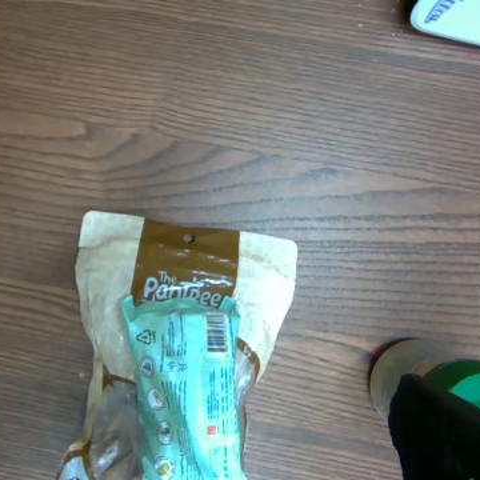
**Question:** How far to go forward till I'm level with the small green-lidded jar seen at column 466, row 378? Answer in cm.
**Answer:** 10.3 cm

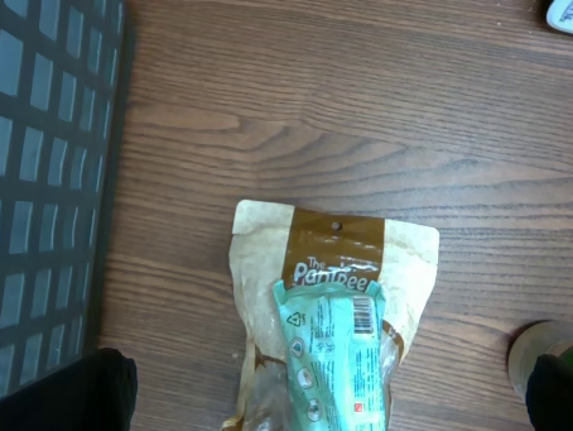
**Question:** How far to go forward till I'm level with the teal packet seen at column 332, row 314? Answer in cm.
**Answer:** 14.4 cm

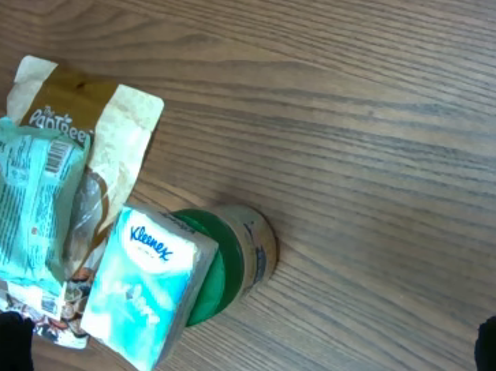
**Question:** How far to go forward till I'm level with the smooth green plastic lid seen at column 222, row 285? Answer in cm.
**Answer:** 12.3 cm

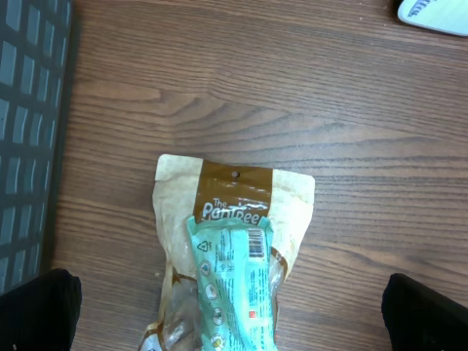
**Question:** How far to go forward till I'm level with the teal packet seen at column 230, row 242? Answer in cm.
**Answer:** 14.4 cm

